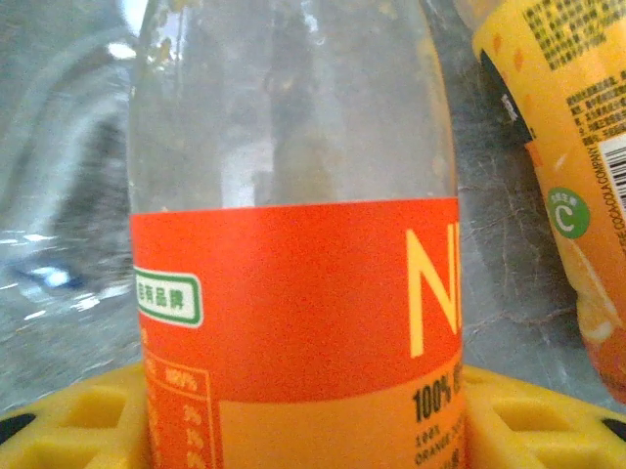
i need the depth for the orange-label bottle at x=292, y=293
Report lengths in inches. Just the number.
1.9

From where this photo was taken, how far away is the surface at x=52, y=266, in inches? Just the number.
5.7

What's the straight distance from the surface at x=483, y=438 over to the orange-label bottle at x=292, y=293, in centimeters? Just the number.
4.2

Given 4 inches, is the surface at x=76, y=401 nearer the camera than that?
yes

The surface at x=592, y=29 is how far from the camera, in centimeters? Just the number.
8.7

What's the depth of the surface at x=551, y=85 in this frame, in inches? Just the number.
3.8

